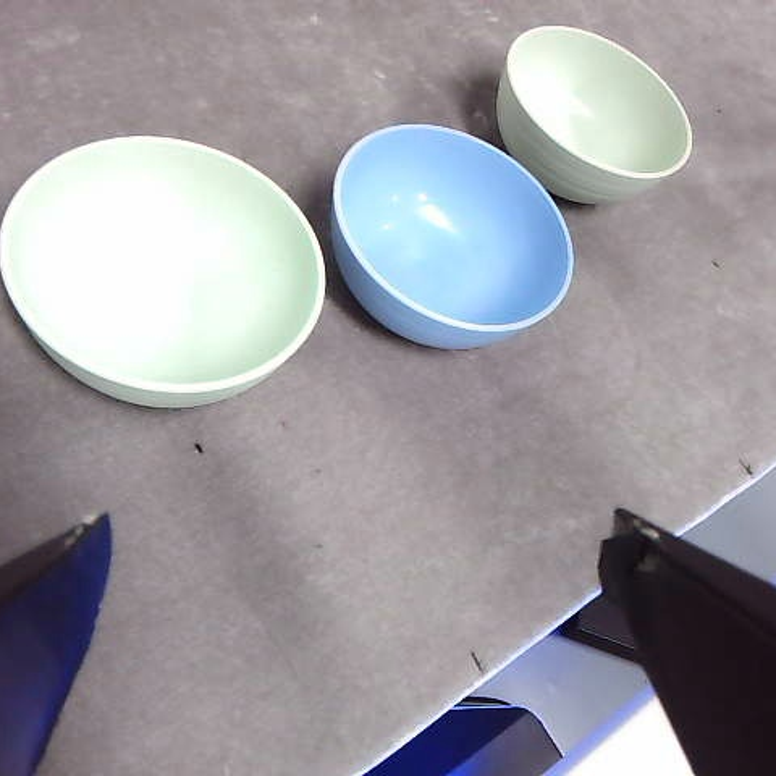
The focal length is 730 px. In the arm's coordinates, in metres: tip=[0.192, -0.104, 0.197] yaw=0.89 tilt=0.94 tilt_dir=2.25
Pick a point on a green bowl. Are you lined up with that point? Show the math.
Green bowl: pixel (164, 267)
Spot straight below the gripper: (227, 707)
Error right in the image ~ -0.054 m
Error up in the image ~ 0.208 m
Image right, in the arm's axes = (cos(yaw), sin(yaw)) = (cos(0.89), sin(0.89)) = (0.629, 0.777)
Image up, in the arm's axes = (-sin(yaw), cos(yaw)) = (-0.777, 0.629)
Move = error right * image right + error up * image up = -0.054 * (0.629, 0.777) + 0.208 * (-0.777, 0.629) = (-0.196, 0.089) m
Target = tip + move = (0.192, -0.104) + (-0.196, 0.089) = (-0.004, -0.015) m
Distance to move = sqrt((-0.196)**2 + 0.089**2) = 0.215 m
Lined up (within 0.02 m)? 0.215 >= 0.02, so no
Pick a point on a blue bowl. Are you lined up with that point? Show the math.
Blue bowl: pixel (451, 241)
Spot straight below the gripper: (227, 707)
Error right in the image ~ 0.111 m
Error up in the image ~ 0.266 m
Image right, in the arm's axes = (cos(yaw), sin(yaw)) = (cos(0.89), sin(0.89)) = (0.629, 0.777)
Image up, in the arm's axes = (-sin(yaw), cos(yaw)) = (-0.777, 0.629)
Move = error right * image right + error up * image up = 0.111 * (0.629, 0.777) + 0.266 * (-0.777, 0.629) = (-0.137, 0.254) m
Target = tip + move = (0.192, -0.104) + (-0.137, 0.254) = (0.055, 0.150) m
Distance to move = sqrt((-0.137)**2 + 0.254**2) = 0.289 m
Lined up (within 0.02 m)? 0.289 >= 0.02, so no
